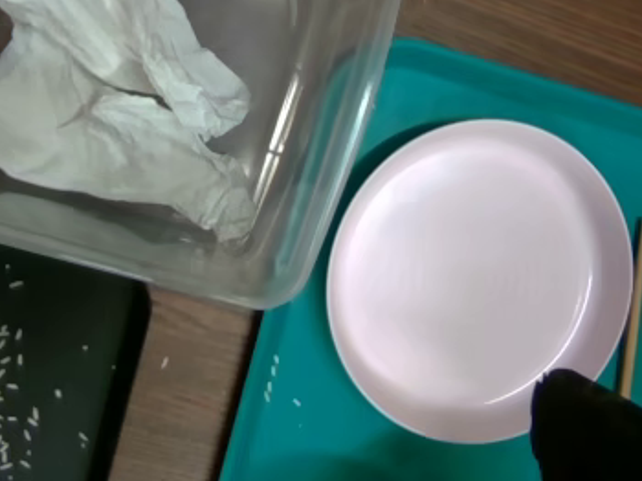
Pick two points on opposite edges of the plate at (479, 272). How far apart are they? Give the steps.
Physical size: about 19.1 cm
Edge pixels: (352, 378), (603, 180)
Apparent size = sqrt((603 - 352)^2 + (378 - 180)^2) = 320 px
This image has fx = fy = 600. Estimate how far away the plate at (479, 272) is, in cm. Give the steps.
Distance = focal length * physical size / apparent size = 600 * 19.1 / 320 = 35.8 cm
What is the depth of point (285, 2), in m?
0.333
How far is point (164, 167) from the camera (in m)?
0.299
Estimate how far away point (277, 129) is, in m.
0.338
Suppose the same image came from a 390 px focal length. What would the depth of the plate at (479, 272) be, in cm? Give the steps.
Distance = focal length * physical size / apparent size = 390 * 19.1 / 320 = 23.3 cm
